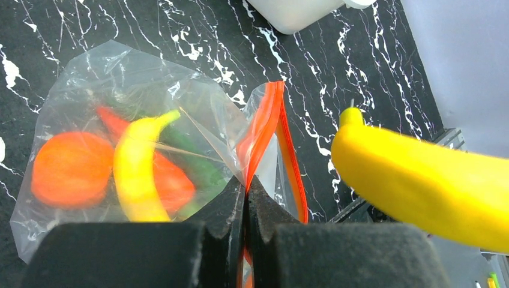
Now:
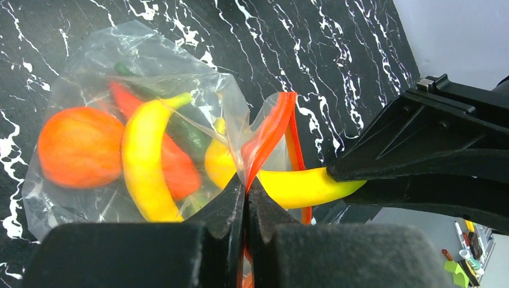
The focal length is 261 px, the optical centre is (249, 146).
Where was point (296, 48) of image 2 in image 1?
[321, 92]
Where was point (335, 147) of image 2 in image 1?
[352, 189]
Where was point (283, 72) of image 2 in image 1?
[307, 114]
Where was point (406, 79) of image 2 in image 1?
[428, 129]
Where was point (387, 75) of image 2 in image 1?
[409, 124]
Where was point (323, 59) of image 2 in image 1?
[347, 104]
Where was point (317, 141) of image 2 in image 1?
[334, 181]
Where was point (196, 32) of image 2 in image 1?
[232, 73]
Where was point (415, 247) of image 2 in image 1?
on the gripper
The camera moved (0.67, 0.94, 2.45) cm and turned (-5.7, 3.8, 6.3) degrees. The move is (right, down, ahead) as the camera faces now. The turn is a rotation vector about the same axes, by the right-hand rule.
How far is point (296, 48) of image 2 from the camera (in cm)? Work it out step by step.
Match in image 1: (321, 92)
Lens distortion: small
With the camera's turn undone = (321, 92) rotated by (5.7, -3.8, -6.3) degrees = (297, 59)
Shift in y = 59 − 48 = 11 px
Pixels from centre = 59 − 146 = -87 px
Depth = (focal length × move down − pixels from centre × move ahead) / shift = (261 × 0.94 − (-87) × 2.45) / 11 = (245.34 − (-213.15)) / 11 = 458.49 / 11 = 41.7 cm
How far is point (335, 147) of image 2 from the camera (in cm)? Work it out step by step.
Match in image 1: (352, 189)
Lens distortion: small
With the camera's turn undone = (352, 189) rotated by (5.7, -3.8, -6.3) degrees = (334, 152)
Shift in y = 152 − 147 = 5 px, too small to triangulate
Depth by eye ≈ 44.7 cm
